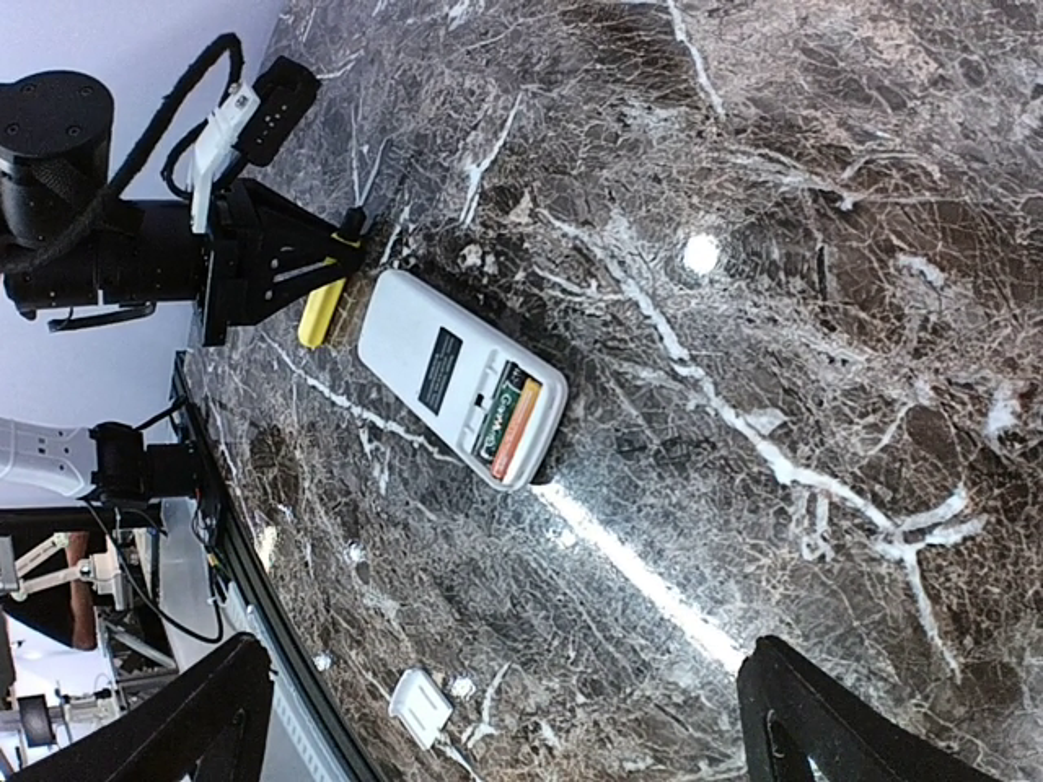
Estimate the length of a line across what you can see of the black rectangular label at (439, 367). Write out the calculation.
True size ~ 3.5 cm
Endpoints: (427, 406), (451, 334)
Size in the image = sqrt((451 - 427)**2 + (406 - 334)**2) = 76 px
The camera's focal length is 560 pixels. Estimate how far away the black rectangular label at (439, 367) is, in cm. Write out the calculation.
Distance = focal length * true size / size in the image = 560 * 3.5 / 76 = 25.8 cm
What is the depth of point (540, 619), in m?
0.226
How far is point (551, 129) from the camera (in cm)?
22.6
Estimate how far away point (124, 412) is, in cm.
70.0
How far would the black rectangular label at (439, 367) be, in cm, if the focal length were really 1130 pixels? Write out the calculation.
Distance = focal length * true size / size in the image = 1130 * 3.5 / 76 = 52.0 cm
